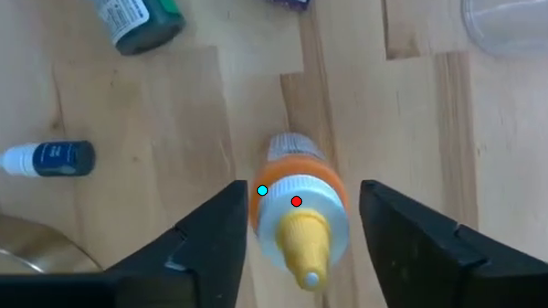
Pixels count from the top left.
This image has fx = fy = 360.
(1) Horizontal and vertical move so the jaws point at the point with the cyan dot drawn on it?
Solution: left 1.5 cm, then up 0.4 cm
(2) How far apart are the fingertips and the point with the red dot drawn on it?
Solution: 1.5 cm
